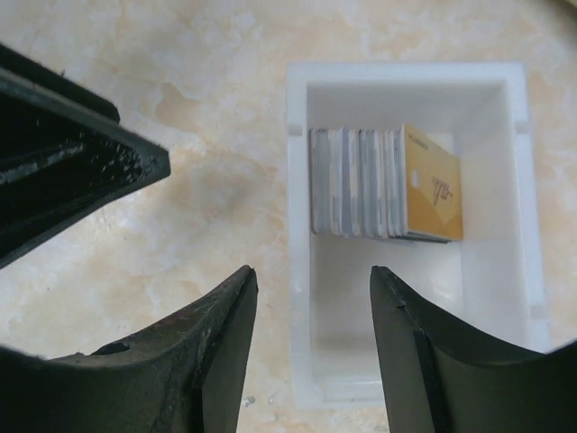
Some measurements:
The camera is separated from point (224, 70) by 27.9 centimeters.
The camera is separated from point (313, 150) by 19.5 centimeters.
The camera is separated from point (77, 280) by 26.9 centimeters.
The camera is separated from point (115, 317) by 26.4 centimeters.
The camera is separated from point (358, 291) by 25.3 centimeters.
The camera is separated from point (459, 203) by 24.3 centimeters.
